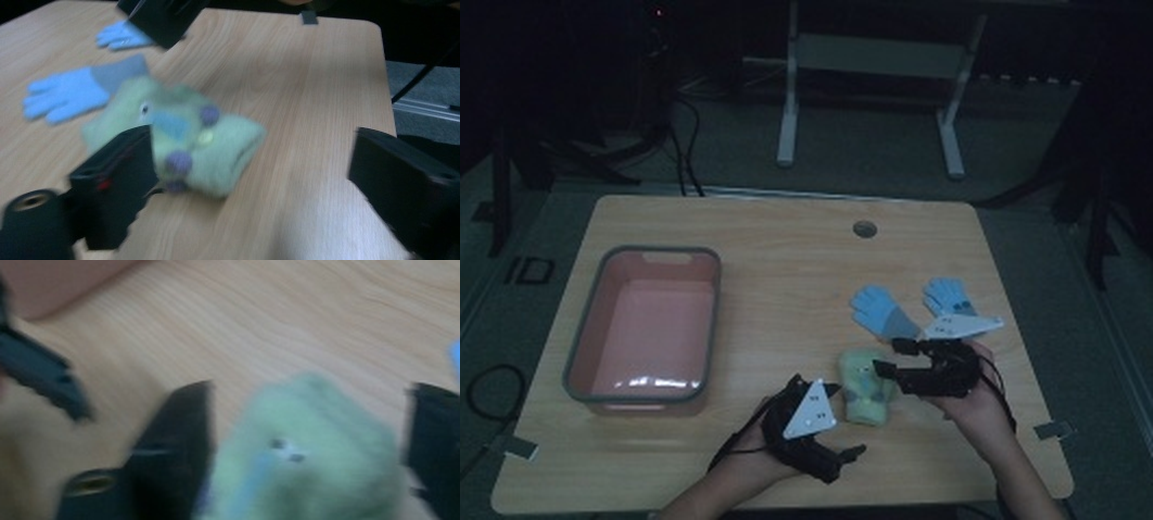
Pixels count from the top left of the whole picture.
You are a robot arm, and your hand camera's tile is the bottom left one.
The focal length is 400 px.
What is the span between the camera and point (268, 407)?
0.168m

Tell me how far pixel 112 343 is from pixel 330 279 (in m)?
0.159

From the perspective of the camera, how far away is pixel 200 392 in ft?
0.333

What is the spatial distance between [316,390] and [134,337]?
0.529 feet

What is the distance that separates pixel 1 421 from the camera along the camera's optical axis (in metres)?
0.268

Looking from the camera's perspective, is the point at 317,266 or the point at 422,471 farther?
the point at 317,266

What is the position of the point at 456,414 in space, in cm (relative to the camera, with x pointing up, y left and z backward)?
(-0.5, -4.7, -7.9)

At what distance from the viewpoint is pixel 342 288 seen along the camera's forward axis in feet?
0.877

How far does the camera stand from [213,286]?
300mm

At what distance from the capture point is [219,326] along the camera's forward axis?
0.273 meters

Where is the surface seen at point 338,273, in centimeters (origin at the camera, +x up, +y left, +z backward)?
(8.3, -7.7, -27.8)

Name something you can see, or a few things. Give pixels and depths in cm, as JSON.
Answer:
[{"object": "mitten", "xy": [299, 482], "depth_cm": 14.6}]

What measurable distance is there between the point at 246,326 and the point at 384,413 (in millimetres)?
108

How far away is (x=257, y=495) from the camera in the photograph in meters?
0.148

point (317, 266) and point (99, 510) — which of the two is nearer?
point (99, 510)

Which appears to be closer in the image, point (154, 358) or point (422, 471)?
point (422, 471)

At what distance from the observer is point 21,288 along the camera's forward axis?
29.3cm

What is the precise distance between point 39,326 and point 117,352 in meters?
0.081
